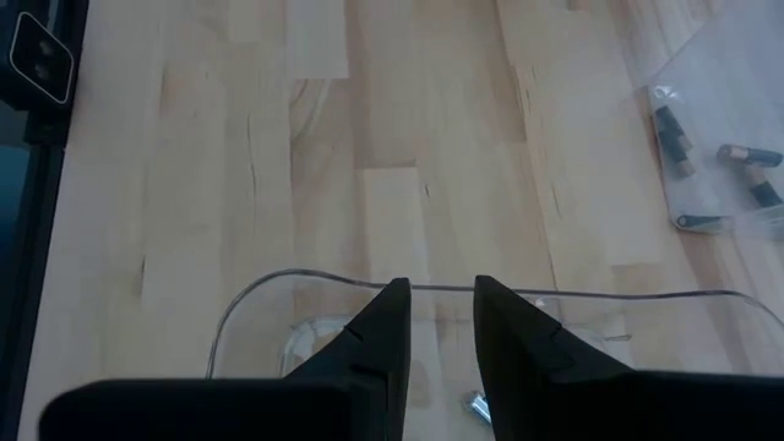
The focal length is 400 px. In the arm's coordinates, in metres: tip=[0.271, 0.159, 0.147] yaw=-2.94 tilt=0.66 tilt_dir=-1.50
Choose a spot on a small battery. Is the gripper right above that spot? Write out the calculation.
Small battery: at (755, 157)
Spot straight below the gripper: (388, 320)
Gap right in the image ≈ 0.312 m
Gap up in the image ≈ 0.139 m
Image right, in the arm's axes = (cos(yaw), sin(yaw)) = (cos(-2.94), sin(-2.94)) = (-0.980, -0.200)
Image up, in the arm's axes = (-sin(yaw), cos(yaw)) = (0.200, -0.980)
Move = gap right × image right + gap up × image up = 0.312 × (-0.980, -0.200) + 0.139 × (0.200, -0.980) = (-0.278, -0.199) m
Goal = tip + move = (0.271, 0.159) + (-0.278, -0.199) = (-0.007, -0.040) m
Length of the move = √((-0.278)² + (-0.199)²) = 0.342 m
Lined up (within 0.02 m)? 0.342 ≥ 0.02, so no
